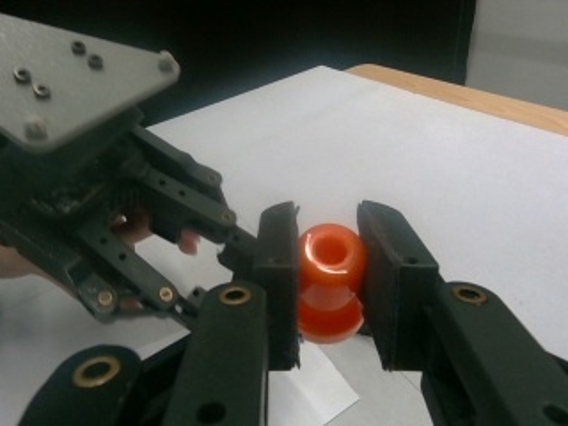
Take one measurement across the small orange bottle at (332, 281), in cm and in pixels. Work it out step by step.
Real size ≈ 2.9 cm
Edge pixels: (330, 342), (334, 225)
Apparent size = √((334 − 330)² + (342 − 225)²) = 117 px
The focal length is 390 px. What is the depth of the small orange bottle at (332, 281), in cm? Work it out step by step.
Distance from the camera = focal length × real size / apparent size = 390 × 2.9 / 117 = 9.7 cm
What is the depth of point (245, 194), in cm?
36.3
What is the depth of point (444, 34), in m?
1.410
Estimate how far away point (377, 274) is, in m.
0.085
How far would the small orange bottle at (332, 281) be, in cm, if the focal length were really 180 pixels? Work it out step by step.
Distance from the camera = focal length × real size / apparent size = 180 × 2.9 / 117 = 4.5 cm
